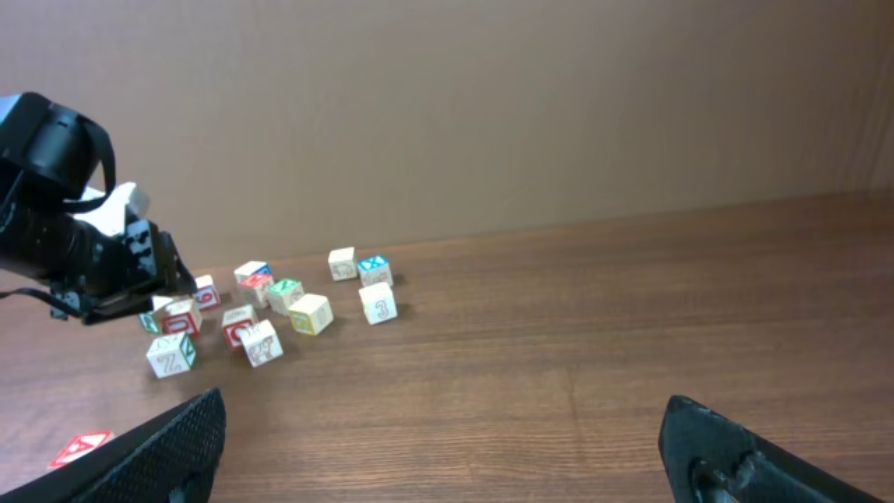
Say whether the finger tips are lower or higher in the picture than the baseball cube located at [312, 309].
lower
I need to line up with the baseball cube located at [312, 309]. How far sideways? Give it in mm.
left 135 mm
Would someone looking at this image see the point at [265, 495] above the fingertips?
no
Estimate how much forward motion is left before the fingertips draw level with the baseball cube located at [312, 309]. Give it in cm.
32.3 cm
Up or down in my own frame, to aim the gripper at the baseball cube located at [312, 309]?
down
